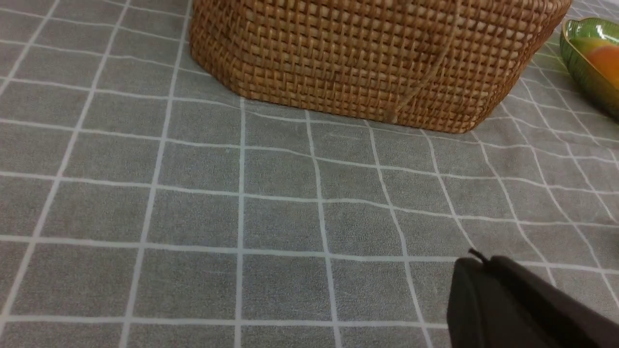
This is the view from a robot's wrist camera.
which one closer to camera, the basket at 367,58 or the spot at pixel 598,94?
the basket at 367,58

depth of the spot at pixel 182,63
Roughly is fine. Say it as you would aloud.
thirty-four centimetres

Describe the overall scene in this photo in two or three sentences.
A grey surface with a grid of pale lines fills most of the view. A brown woven basket sits at the top, and part of a green, rounded object with an orange-red area shows at the upper right. Dark gripper parts reach in from the lower right corner.

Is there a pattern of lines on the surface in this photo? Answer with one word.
Yes

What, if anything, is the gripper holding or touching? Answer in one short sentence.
The gripper does not appear to be holding anything.

